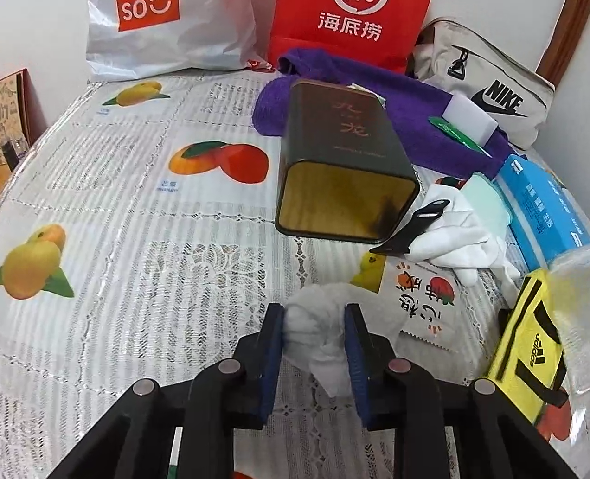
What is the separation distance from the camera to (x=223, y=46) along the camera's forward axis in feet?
1.00

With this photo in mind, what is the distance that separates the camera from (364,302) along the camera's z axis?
0.430 feet

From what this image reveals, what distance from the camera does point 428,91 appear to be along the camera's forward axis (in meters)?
0.39

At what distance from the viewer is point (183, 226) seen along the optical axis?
17.9 centimetres

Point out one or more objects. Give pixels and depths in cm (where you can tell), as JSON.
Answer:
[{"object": "dark tin box", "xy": [341, 168], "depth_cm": 14.6}, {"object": "fruit-print tablecloth", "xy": [132, 242], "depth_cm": 16.4}, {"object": "snack packet", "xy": [424, 293], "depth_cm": 17.0}, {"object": "crumpled white cloth", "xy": [317, 335], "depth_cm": 11.9}, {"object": "Miniso bag", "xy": [164, 1]}]

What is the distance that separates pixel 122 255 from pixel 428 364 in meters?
0.20

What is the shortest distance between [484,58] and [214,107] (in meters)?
0.47

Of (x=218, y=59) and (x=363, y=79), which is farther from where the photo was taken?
(x=363, y=79)

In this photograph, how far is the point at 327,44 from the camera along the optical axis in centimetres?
36.2

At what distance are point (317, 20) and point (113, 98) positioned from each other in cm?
30.3

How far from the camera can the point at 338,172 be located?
14.8 cm

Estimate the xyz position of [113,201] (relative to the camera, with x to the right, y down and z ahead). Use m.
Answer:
(-0.136, -0.028, 0.180)

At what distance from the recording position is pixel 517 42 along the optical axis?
0.34 m

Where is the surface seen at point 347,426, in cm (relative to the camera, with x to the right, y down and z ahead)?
(2.5, 9.4, 11.9)

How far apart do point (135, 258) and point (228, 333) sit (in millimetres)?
76

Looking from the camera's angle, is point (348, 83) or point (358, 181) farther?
point (348, 83)

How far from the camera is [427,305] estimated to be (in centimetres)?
16.5

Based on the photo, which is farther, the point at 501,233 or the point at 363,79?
the point at 363,79
